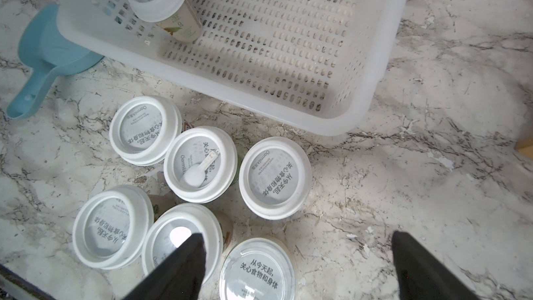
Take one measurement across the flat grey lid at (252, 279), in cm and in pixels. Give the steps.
True size ≈ 6.8 cm
Opposite edges: (219, 279), (295, 279)
Size in pixels = 295 − 219 = 76 px
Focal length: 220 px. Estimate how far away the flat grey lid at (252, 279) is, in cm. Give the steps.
Depth = focal length × true size ÷ size in pixels = 220 × 6.8 ÷ 76 = 19.7 cm
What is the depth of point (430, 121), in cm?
28.3
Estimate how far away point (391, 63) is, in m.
0.306
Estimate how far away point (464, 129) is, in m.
0.276
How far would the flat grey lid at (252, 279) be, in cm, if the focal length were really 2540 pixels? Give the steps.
Depth = focal length × true size ÷ size in pixels = 2540 × 6.8 ÷ 76 = 227.3 cm
